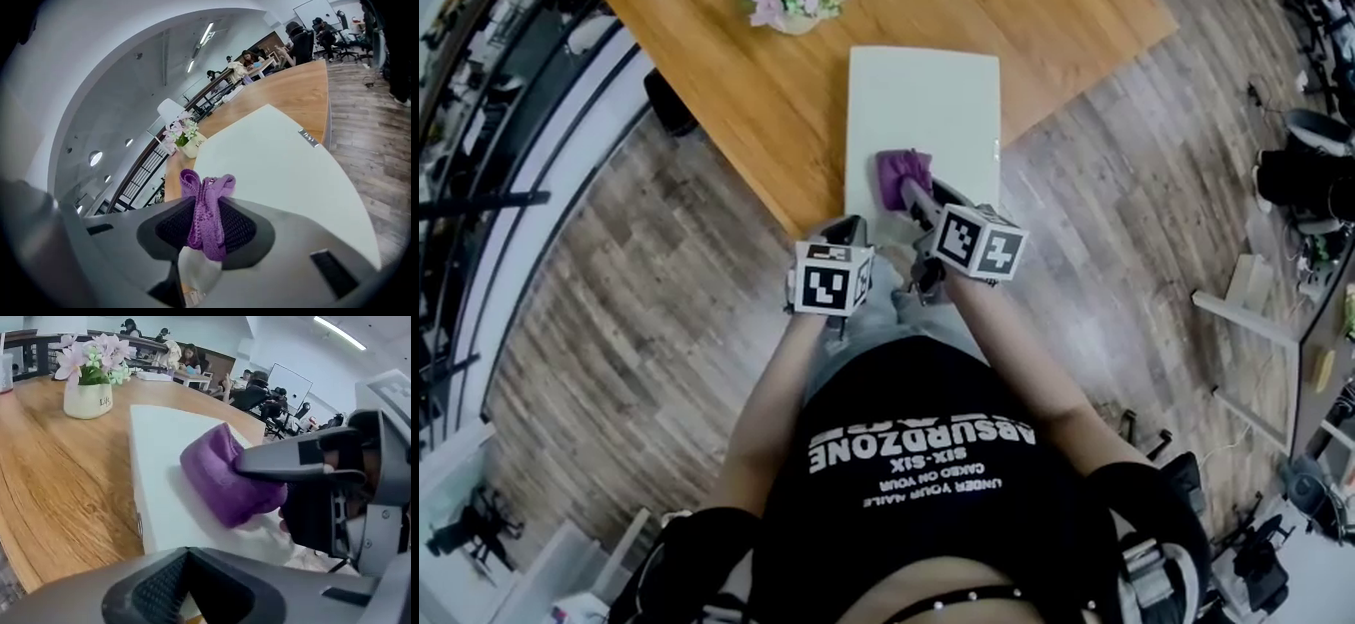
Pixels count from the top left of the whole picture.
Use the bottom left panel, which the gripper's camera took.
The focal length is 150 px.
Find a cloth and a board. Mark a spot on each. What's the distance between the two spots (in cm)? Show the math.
Cloth: pixel (222, 478), depth: about 13.0 cm
Board: pixel (162, 463), depth: about 17.8 cm
Gap across the image: about 6.2 cm
Depth gap = 17.8 - 13.0 = 4.8 cm
Straight-line distance = sqrt(gap across the image^2 + depth gap^2) = sqrt(6.2^2 + 4.8^2) = 7.8 cm
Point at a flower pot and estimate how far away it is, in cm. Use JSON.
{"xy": [88, 394], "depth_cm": 27.7}
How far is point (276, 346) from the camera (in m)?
2.983
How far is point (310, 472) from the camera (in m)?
0.088
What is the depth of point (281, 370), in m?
3.214
